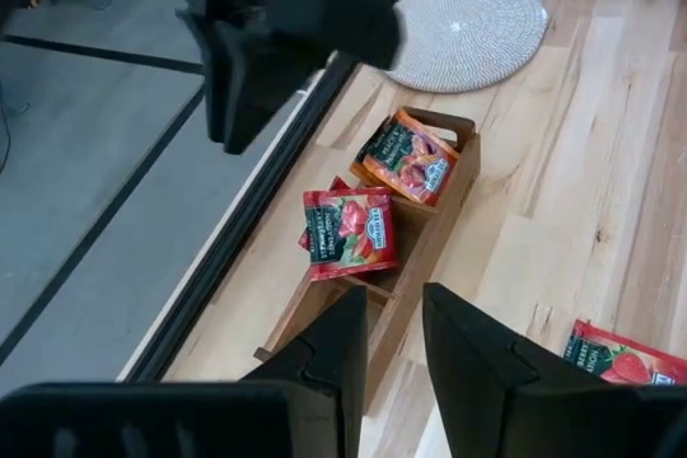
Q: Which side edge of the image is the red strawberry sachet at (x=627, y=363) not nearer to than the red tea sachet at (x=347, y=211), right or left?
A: left
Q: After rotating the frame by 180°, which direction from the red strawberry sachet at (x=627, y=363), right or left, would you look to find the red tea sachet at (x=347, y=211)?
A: right
